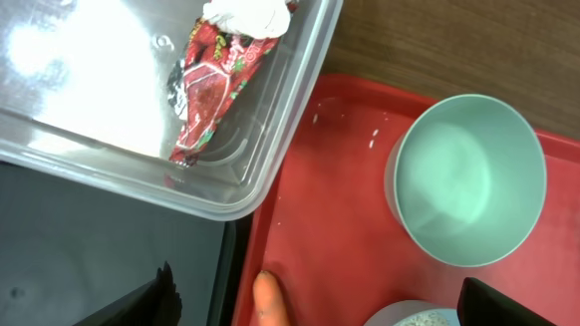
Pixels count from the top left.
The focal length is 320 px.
How far left/right must the TCP travel to sit in line with the red tray at pixel 331,242?
0.4 inches right
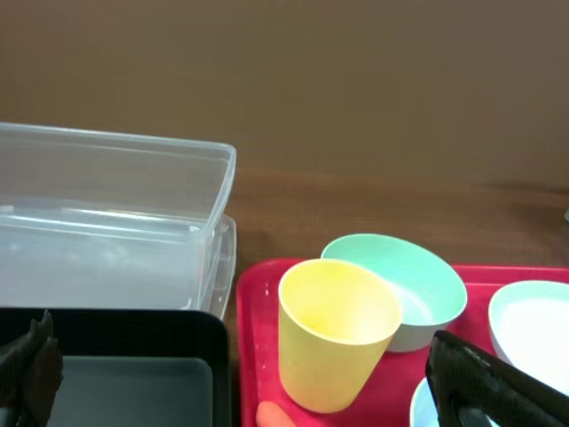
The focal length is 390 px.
How far left/right must the TCP travel to sit in line with the bowl at pixel 426,282?
6.9 inches right
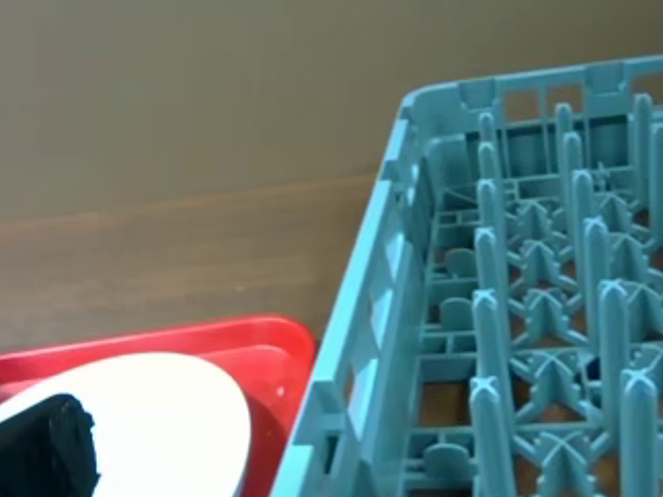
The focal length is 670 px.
How far left/right must the TCP travel to sit in line with the red tray at pixel 259,348?
3.7 inches left
